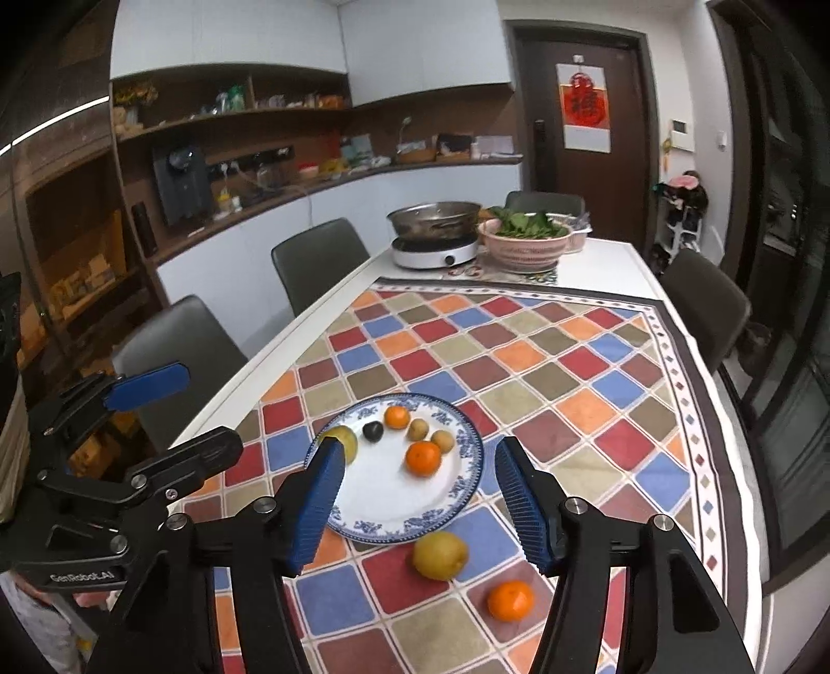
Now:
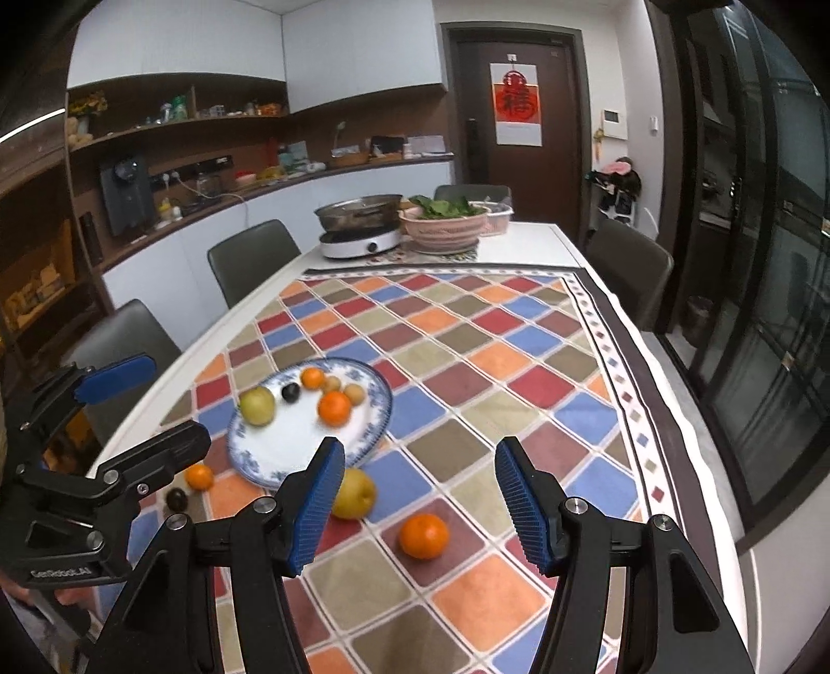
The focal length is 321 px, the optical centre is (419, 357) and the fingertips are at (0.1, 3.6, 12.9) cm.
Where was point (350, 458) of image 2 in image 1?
[440, 514]
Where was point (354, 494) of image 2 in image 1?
[448, 558]
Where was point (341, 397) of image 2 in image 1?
[432, 448]
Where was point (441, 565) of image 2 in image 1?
[520, 625]
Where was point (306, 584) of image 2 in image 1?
[389, 635]
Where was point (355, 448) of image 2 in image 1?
[444, 504]
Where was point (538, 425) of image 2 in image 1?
[619, 488]
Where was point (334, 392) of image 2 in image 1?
[424, 441]
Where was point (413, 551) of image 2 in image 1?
[500, 615]
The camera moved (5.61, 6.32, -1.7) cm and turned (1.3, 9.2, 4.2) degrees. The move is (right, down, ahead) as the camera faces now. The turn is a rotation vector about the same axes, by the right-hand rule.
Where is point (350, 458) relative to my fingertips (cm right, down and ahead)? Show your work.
In image 1: (440, 514)
Lens distortion: too large to triangulate
Depth ≈ 31.1 cm
Right of the camera ≈ -7.0 cm
Down from the camera ≈ 10.3 cm
Offset = (right, down, depth) - fingertips = (-7.0, 10.3, 31.1) - (0.1, 3.6, 12.9) = (-7.1, 6.7, 18.2) cm
Would the fingertips close on that exact spot? no
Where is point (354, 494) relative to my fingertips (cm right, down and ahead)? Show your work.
In image 1: (448, 558)
Lens distortion: too large to triangulate
Depth ≈ 24.7 cm
Right of the camera ≈ -5.5 cm
Down from the camera ≈ 11.5 cm
Offset = (right, down, depth) - fingertips = (-5.5, 11.5, 24.7) - (0.1, 3.6, 12.9) = (-5.6, 7.9, 11.8) cm
Would the fingertips close on that exact spot? no
